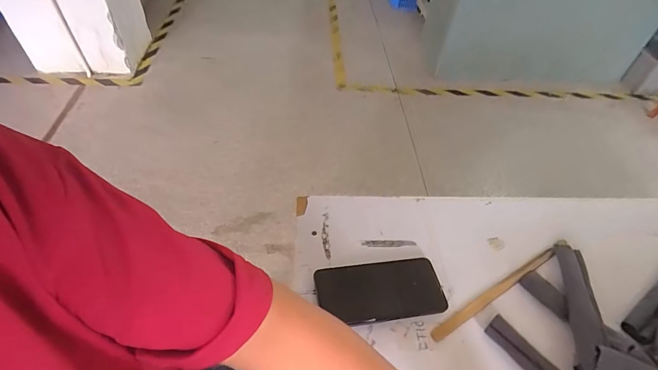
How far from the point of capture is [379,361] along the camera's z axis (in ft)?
1.075

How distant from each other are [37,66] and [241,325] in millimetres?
2434

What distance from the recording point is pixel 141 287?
24.0cm

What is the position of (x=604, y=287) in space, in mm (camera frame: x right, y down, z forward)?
(375, 140, 496)

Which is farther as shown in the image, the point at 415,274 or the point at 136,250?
the point at 415,274

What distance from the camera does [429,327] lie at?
456 mm

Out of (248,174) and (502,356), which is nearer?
(502,356)

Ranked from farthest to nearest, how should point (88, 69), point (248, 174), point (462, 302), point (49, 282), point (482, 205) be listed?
point (88, 69) > point (248, 174) > point (482, 205) > point (462, 302) > point (49, 282)

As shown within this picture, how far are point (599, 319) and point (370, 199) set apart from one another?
0.331m

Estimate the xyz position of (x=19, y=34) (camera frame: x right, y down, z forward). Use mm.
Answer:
(-1641, -799, 1930)

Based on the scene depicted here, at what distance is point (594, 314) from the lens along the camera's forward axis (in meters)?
0.444

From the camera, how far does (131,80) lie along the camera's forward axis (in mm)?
2018

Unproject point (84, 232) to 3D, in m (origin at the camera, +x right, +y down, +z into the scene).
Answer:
(-0.136, 0.027, 0.203)

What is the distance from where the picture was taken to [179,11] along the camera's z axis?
250.1 centimetres

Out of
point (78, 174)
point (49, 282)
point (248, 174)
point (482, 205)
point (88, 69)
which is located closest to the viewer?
point (49, 282)

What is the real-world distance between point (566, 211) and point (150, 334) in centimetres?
60.2

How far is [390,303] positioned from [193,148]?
1.436m

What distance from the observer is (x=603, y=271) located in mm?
514

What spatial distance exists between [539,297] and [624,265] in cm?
15.6

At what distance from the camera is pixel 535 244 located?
54.3 centimetres

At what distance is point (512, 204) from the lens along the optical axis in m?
0.593

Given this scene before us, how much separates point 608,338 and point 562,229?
0.170 m

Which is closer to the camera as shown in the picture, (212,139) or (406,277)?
(406,277)
